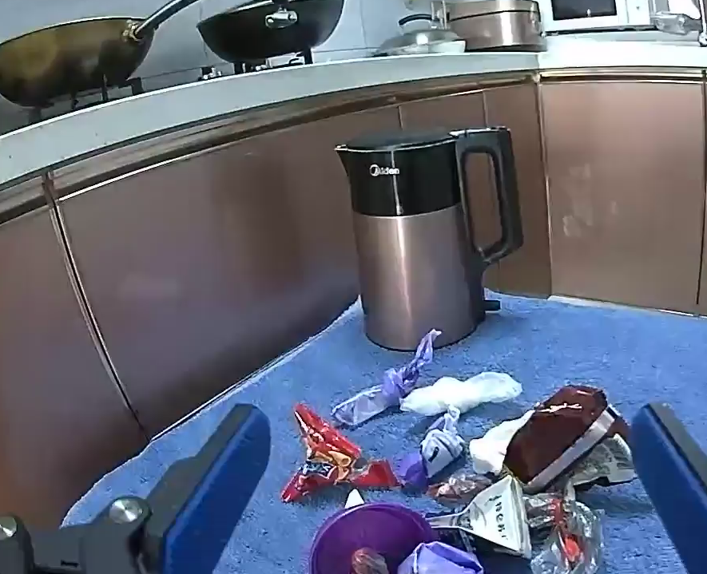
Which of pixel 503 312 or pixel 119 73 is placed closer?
pixel 503 312

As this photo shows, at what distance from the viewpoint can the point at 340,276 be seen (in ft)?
2.48

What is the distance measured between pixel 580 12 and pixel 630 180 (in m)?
0.79

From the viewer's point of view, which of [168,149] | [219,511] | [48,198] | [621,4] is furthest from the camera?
[621,4]

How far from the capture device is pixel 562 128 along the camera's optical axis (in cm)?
116.6

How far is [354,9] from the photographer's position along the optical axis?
4.556 feet

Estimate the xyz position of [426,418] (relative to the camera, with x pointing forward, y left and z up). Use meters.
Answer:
(0.447, -0.065, -0.124)

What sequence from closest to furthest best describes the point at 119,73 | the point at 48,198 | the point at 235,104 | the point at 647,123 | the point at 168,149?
the point at 48,198, the point at 168,149, the point at 235,104, the point at 119,73, the point at 647,123

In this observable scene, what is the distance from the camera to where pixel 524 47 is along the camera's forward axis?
141.9 centimetres

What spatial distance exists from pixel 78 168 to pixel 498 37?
4.622 feet

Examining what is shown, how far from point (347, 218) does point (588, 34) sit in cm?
133.7

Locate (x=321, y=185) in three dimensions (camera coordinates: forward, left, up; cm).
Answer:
(69.6, 4.8, 14.4)

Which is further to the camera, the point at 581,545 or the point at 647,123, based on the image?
the point at 647,123

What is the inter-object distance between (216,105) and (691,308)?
1.24 meters

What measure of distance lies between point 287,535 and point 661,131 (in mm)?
1171

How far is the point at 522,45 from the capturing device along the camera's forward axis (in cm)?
141.3

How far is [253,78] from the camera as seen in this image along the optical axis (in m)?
0.57

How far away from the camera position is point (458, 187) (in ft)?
1.73

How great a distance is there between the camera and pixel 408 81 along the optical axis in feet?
2.60

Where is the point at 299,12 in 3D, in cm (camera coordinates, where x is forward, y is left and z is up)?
(83.4, 12.3, 51.9)

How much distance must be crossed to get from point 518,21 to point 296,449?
4.930 ft

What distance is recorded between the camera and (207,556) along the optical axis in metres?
0.08

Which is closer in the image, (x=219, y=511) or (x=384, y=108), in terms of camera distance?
(x=219, y=511)
